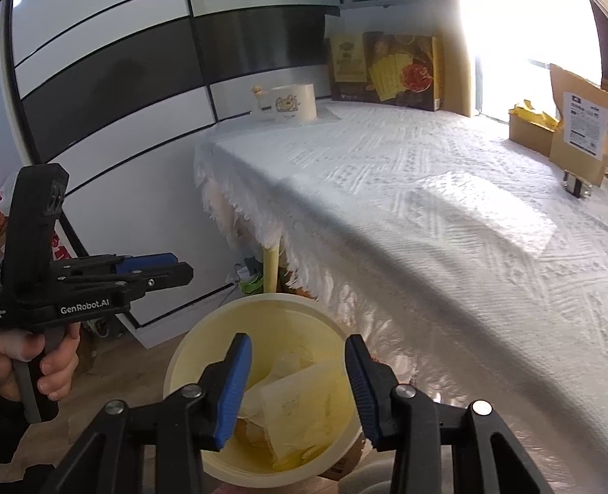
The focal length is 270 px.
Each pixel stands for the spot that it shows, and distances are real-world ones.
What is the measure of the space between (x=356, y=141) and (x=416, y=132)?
0.130 metres

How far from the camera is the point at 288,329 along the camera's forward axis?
0.338 m

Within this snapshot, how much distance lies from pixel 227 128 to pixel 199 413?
0.660 meters

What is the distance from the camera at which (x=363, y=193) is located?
239 millimetres

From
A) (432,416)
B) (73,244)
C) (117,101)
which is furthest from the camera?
(73,244)

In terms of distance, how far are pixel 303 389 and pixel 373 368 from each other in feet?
0.794

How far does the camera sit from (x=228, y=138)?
0.494 m

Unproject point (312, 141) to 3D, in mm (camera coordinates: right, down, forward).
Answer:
(13, -165, 395)

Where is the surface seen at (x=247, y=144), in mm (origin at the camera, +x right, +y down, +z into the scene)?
(-97, -181, 437)

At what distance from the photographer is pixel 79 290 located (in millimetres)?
115

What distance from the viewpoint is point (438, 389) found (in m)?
0.145

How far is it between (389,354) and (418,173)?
18.8 cm

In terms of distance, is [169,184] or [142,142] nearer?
[142,142]

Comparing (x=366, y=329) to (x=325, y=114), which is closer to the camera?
(x=366, y=329)

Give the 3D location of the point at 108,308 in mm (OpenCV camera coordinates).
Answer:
(-118, 34, 126)

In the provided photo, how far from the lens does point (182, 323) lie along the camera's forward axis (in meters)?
0.983

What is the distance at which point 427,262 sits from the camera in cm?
15.6

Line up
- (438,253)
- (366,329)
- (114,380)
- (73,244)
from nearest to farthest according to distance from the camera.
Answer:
(438,253) → (366,329) → (73,244) → (114,380)

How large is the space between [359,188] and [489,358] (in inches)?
7.35

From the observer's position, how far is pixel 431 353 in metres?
0.146

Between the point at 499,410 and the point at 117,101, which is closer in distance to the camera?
the point at 499,410

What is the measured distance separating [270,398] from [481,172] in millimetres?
367

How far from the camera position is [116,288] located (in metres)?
0.130
